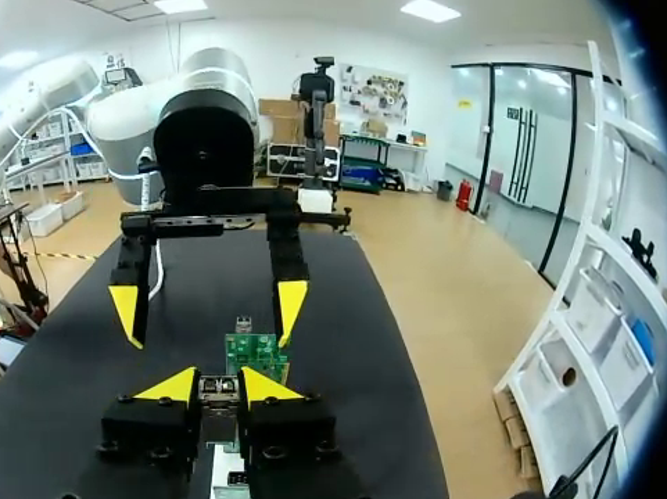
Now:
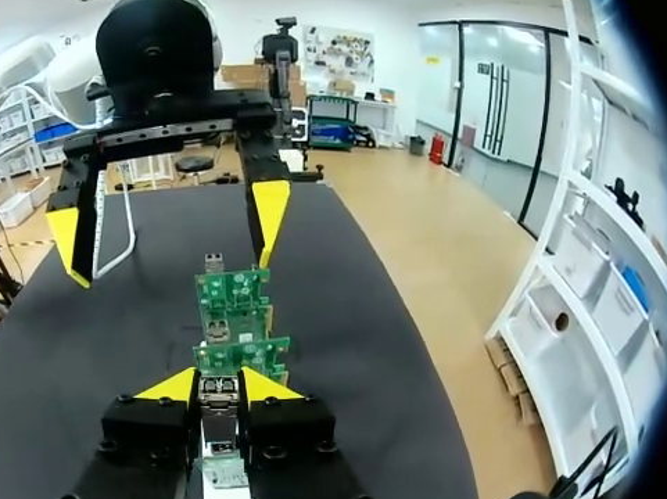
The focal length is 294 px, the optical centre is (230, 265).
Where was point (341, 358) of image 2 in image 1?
[346, 410]
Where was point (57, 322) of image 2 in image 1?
[85, 347]
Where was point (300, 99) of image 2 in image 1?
[333, 138]
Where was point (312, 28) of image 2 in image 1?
[349, 67]
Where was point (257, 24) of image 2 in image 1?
[295, 58]
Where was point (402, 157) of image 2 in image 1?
[430, 202]
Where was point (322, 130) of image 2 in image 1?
[353, 171]
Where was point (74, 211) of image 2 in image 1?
[134, 289]
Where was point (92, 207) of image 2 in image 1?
[146, 282]
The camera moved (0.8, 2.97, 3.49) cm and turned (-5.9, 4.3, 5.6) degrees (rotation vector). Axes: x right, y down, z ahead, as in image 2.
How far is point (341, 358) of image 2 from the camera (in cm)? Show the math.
Same point in image 1: (346, 410)
Lens distortion: too large to triangulate
Depth by eye ≈ 33.3 cm
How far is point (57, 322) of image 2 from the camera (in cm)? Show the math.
Same point in image 1: (85, 347)
Lens distortion: too large to triangulate
Depth by eye ≈ 40.4 cm
